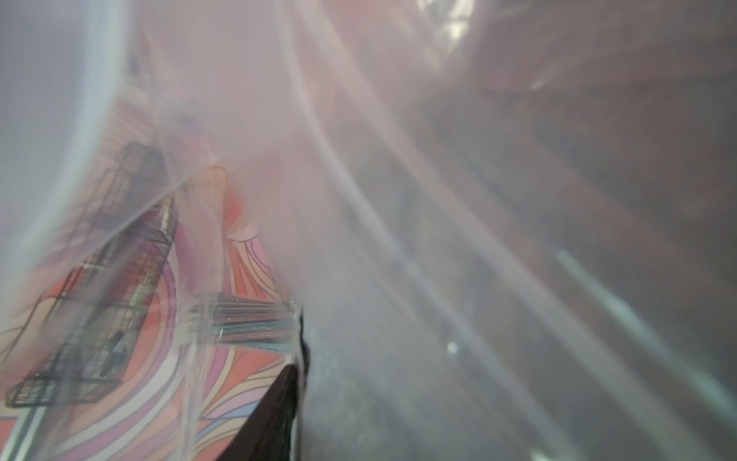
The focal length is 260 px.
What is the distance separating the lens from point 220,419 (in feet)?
1.667

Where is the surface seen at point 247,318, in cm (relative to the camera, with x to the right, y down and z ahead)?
(-18.3, 13.6, 42.8)

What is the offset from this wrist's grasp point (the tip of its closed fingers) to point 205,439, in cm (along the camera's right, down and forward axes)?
(-28.9, 32.0, 39.6)

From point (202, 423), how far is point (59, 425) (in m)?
0.206

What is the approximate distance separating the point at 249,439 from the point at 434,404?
105 millimetres

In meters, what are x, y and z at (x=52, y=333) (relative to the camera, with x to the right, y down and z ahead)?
(-0.496, 0.157, 0.419)

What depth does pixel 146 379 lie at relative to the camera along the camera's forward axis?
47.5 centimetres

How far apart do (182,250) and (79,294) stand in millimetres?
160

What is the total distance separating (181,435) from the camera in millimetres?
477

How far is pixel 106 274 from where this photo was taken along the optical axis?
1.523ft

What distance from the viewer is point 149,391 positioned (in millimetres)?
473

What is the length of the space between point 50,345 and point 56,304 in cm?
6.0

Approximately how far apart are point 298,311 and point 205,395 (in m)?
0.570

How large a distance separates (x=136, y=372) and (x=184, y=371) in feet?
0.249

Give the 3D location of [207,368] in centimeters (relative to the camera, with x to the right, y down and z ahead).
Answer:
(-30.1, 26.0, 51.9)

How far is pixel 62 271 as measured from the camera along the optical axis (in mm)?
441

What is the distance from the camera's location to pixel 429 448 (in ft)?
0.190

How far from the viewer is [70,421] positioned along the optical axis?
1.377 feet

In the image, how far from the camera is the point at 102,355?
1.435ft

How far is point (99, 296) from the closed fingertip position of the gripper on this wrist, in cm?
58.0
